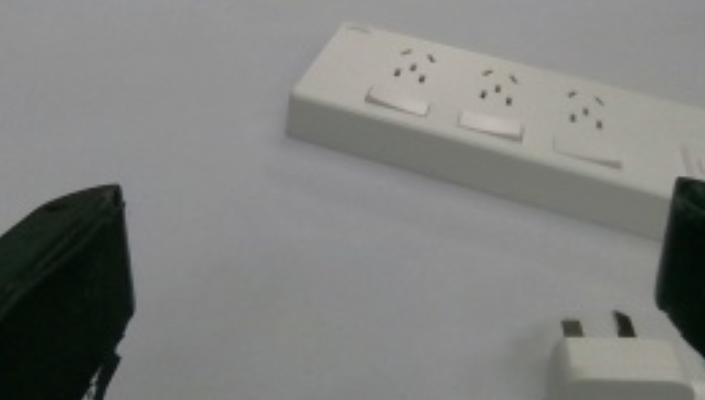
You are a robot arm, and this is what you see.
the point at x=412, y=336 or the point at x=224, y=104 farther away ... point at x=224, y=104
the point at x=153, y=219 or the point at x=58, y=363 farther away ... point at x=153, y=219
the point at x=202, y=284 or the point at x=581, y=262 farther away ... point at x=581, y=262
